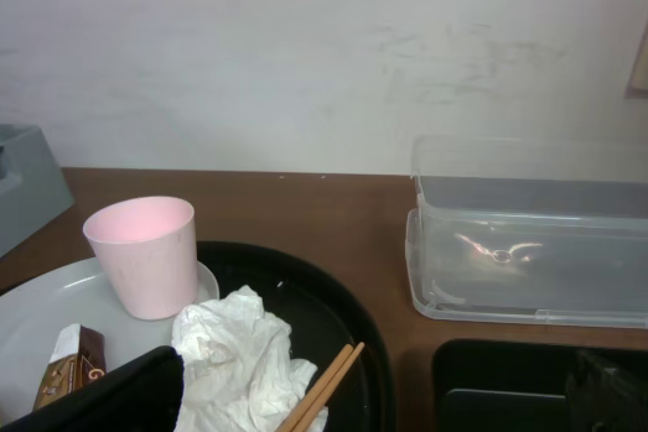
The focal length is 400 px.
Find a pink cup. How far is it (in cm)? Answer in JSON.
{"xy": [150, 224], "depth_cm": 34.3}
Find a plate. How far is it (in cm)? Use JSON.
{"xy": [68, 297], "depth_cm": 35.2}
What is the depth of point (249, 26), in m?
0.533
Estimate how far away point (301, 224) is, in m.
0.491
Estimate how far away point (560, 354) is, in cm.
26.5
